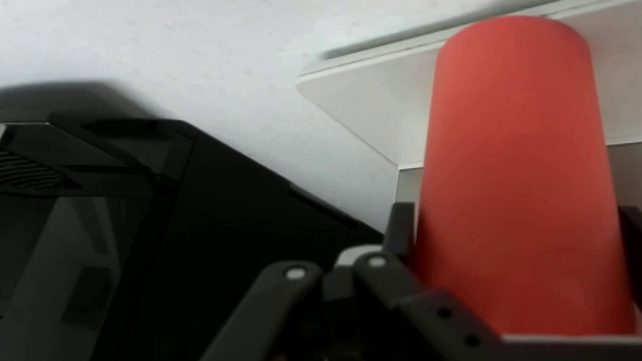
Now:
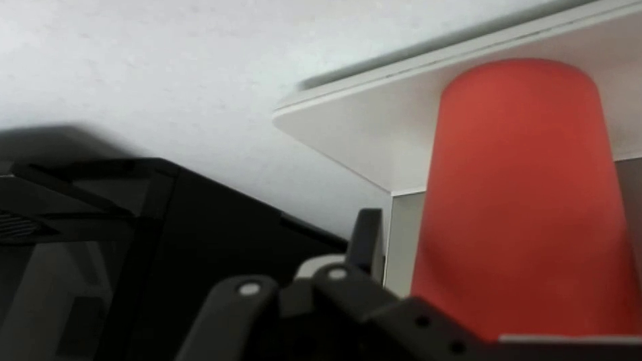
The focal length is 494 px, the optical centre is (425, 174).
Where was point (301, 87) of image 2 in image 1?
[324, 57]
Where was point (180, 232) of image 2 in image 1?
[196, 191]
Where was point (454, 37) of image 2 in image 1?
[469, 18]
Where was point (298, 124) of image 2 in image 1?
[319, 91]
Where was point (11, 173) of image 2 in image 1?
[47, 121]
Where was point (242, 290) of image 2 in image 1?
on the gripper
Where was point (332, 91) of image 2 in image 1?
[354, 60]
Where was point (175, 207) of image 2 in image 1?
[192, 168]
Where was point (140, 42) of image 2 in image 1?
[180, 5]
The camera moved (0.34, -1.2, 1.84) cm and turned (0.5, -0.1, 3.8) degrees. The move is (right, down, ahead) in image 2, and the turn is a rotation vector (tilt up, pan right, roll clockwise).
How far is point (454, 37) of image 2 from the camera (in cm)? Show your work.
In image 1: (469, 18)
Lens distortion: small
With the camera's turn undone = (469, 18) rotated by (-0.5, 0.1, -3.8) degrees = (459, 20)
Shift in y = 20 - 37 = -17 px
Pixels from centre = 20 - 174 = -154 px
Depth = (focal length * move down - pixels from centre * move ahead) / shift = (494 * (-1.2) - (-154) * 1.84) / (-17) = (-592.8 - (-283.36)) / (-17) = -309.44 / (-17) = 18.2 cm
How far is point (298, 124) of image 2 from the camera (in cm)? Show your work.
In image 1: (319, 91)
Lens distortion: small
With the camera's turn undone = (319, 91) rotated by (-0.5, 0.1, -3.8) degrees = (315, 103)
Shift in y = 103 - 124 = -21 px
Pixels from centre = 103 - 174 = -71 px
Depth = (focal length * move down - pixels from centre * move ahead) / shift = (494 * (-1.2) - (-71) * 1.84) / (-21) = (-592.8 - (-130.64)) / (-21) = -462.16 / (-21) = 22.0 cm
